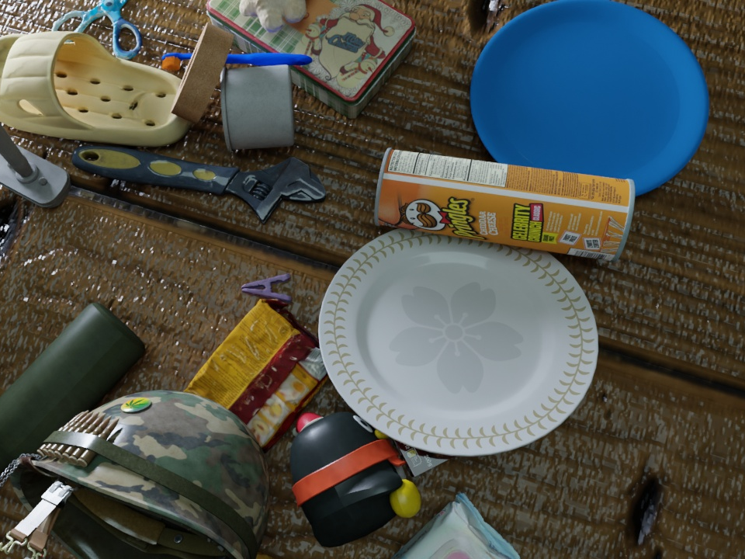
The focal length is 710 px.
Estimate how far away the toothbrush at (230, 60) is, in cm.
74.7
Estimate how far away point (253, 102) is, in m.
0.69
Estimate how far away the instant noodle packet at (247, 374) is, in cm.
66.7
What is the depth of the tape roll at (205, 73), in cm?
70.1
